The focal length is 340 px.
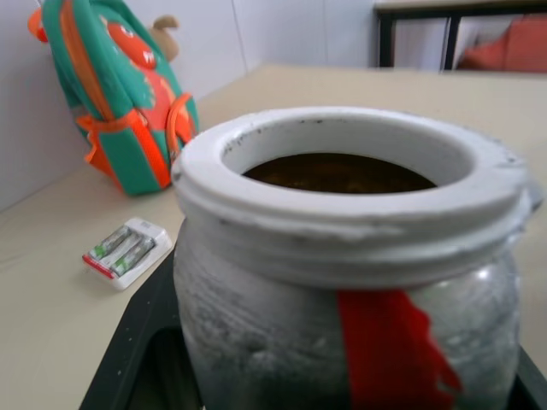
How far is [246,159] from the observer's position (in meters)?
0.067

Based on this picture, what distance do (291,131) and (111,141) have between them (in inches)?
14.61

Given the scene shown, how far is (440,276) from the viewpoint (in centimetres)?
5.2

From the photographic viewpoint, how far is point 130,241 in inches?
13.05

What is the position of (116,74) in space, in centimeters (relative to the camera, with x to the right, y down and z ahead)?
(-16.6, -13.9, 35.2)

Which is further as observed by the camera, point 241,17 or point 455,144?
point 241,17

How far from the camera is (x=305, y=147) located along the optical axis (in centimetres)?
7.0

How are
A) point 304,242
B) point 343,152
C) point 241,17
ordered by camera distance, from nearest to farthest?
point 304,242, point 343,152, point 241,17

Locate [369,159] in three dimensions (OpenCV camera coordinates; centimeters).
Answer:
(1.9, -1.0, 6.9)

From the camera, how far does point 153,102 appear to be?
397 mm

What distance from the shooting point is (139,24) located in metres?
0.410

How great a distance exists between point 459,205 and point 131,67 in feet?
1.327

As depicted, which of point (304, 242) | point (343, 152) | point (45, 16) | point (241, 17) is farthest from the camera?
point (241, 17)

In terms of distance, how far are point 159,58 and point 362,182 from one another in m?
0.431

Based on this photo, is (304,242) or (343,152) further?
(343,152)

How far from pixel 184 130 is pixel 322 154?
394mm

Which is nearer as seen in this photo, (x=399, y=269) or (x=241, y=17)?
(x=399, y=269)

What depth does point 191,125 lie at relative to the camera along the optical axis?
448 mm

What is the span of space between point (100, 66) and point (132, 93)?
41 millimetres

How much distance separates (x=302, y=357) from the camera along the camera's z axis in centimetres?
5.3

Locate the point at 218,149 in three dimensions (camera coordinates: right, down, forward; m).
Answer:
(-0.010, -0.010, 0.060)

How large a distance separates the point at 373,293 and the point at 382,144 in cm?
3.0

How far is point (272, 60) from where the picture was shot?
824 millimetres
